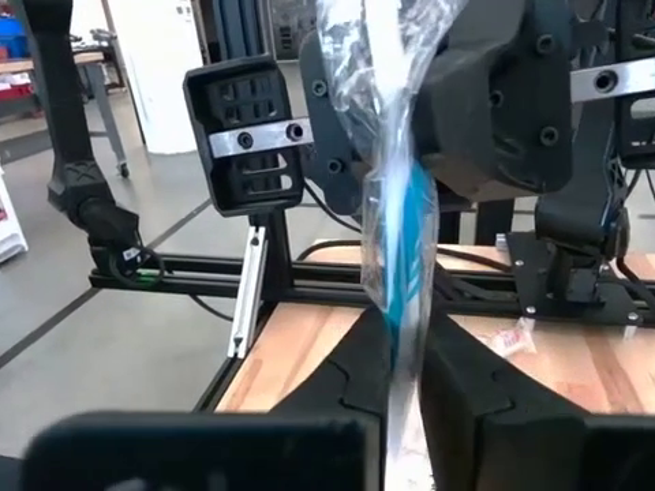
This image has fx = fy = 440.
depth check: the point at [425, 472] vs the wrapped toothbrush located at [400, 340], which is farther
The point at [425, 472] is more distant.
